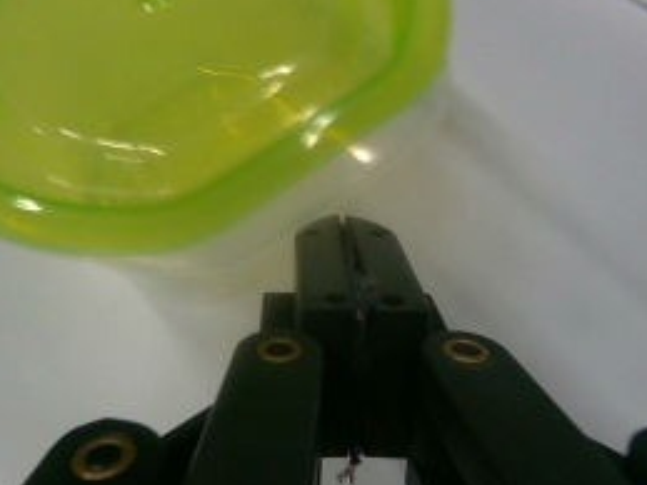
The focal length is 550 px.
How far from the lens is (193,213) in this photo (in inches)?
4.93

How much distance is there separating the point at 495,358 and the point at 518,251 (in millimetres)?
72

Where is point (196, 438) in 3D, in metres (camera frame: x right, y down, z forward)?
(-0.016, 0.024, 0.066)

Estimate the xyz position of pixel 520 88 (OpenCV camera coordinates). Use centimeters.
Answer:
(5.7, -4.5, 16.2)

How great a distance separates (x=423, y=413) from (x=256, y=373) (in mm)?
24

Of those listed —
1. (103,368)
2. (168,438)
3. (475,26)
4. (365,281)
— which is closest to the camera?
(168,438)

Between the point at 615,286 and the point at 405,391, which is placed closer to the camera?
the point at 405,391

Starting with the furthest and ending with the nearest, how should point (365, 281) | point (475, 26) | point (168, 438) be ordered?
1. point (475, 26)
2. point (365, 281)
3. point (168, 438)

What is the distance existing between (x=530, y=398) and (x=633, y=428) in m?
0.072

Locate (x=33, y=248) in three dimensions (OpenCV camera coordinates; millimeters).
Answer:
(-77, 2, 139)

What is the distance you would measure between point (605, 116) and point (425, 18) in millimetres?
59

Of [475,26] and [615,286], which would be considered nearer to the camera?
[615,286]

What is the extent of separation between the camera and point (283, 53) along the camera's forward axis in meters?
0.157

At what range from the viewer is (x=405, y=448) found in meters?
0.080

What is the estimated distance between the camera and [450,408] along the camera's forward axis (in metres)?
0.065

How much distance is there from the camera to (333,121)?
0.453ft

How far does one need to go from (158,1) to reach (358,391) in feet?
0.464

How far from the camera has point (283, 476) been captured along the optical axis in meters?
0.052

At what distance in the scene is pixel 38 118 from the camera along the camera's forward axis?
14.3 centimetres

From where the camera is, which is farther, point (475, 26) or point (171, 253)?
point (475, 26)

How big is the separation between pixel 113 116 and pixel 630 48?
15.3 cm

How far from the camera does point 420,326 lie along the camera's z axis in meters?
0.077

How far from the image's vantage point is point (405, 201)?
146mm
